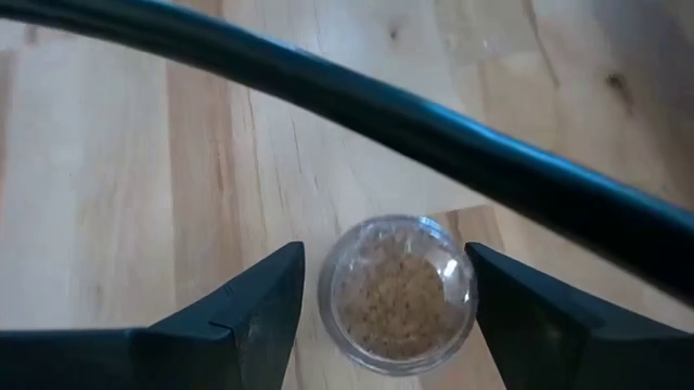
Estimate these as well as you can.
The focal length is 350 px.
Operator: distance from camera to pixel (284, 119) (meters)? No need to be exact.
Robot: 0.16 meters
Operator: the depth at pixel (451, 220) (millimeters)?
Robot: 143 millimeters
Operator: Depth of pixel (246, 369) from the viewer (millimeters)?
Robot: 63 millimeters
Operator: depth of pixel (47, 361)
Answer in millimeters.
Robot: 35 millimeters
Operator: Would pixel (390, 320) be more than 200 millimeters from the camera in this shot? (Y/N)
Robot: N
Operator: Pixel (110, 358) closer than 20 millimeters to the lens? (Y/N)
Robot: N
